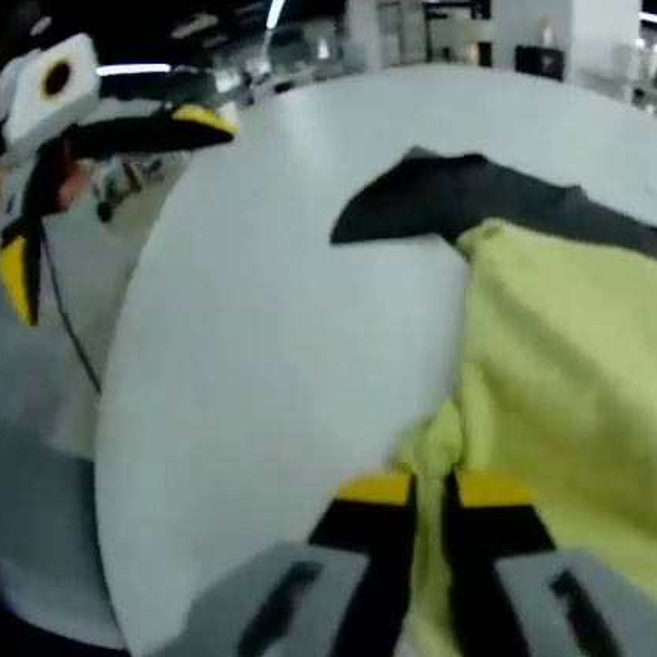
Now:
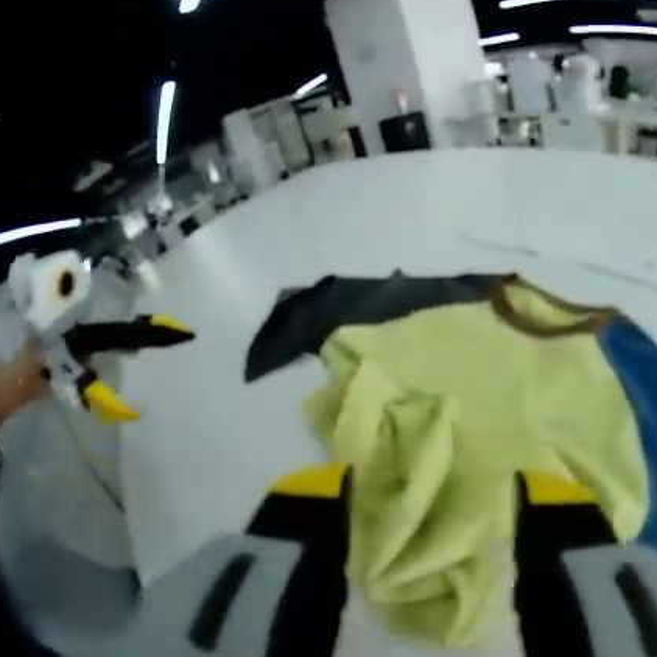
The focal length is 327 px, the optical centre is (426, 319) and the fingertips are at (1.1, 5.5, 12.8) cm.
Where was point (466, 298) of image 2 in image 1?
out of view
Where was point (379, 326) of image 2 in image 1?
[552, 240]
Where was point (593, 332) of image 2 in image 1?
out of view
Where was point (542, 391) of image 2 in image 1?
out of view
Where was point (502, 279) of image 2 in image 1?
out of view
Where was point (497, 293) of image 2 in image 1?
out of view
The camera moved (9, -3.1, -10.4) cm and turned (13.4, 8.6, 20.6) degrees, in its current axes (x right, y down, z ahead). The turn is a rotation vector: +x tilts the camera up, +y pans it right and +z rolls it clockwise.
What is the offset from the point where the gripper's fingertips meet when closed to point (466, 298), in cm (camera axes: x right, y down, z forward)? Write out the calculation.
In image 1: out of view, so can't triangulate
Depth by eye ≈ 34.1 cm
Right of the camera = (x - centre x) * depth / focal length = (466 - 426) * 34.1 / 327 = 4.2 cm
Down from the camera = (y - centre y) * depth / focal length = (298 - 319) * 34.1 / 327 = -2.2 cm
Offset = (right, down, depth) - fingertips = (4.2, -2.2, 34.1) - (1.1, 5.5, 12.8) = (3.1, -7.7, 21.3) cm
Would the fingertips close on that exact spot? no
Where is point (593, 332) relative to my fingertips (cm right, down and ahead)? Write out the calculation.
In image 1: out of view, so can't triangulate
Depth by eye ≈ 25.8 cm
Right of the camera ≈ 14.6 cm
Down from the camera ≈ 1.2 cm
Offset = (right, down, depth) - fingertips = (14.6, 1.2, 25.8) - (1.1, 5.5, 12.8) = (13.5, -4.3, 13.0) cm
Would the fingertips close on that exact spot? no
